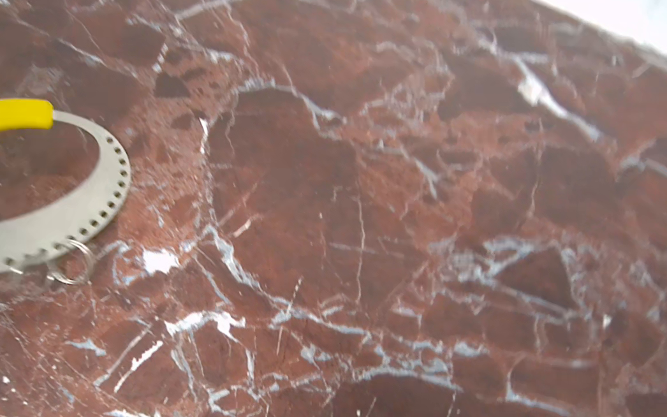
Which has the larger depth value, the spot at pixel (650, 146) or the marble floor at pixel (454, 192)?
spot at pixel (650, 146)
